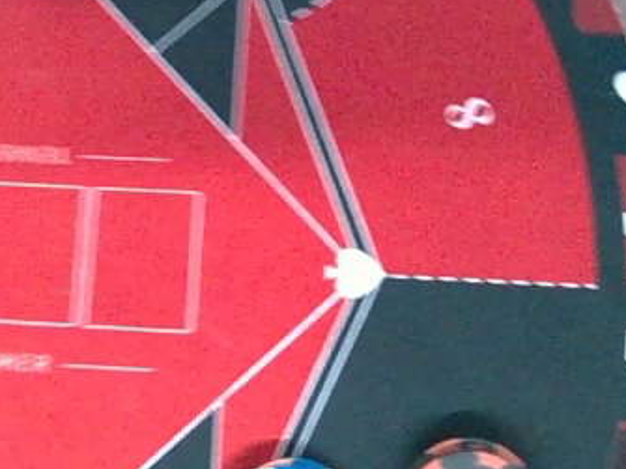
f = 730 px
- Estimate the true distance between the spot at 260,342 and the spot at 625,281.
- 117 millimetres
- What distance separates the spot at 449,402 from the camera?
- 232 millimetres
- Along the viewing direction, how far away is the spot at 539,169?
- 242 millimetres
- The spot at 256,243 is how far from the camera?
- 235 millimetres
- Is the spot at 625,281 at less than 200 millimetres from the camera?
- No
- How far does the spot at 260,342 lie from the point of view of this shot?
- 231 millimetres
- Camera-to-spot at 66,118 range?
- 238 millimetres
